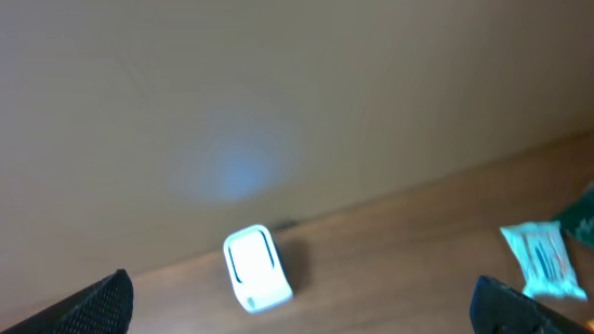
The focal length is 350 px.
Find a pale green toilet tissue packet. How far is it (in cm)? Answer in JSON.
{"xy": [535, 238], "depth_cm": 53.8}
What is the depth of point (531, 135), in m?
0.66
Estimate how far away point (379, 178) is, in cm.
68.0
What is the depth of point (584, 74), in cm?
58.0
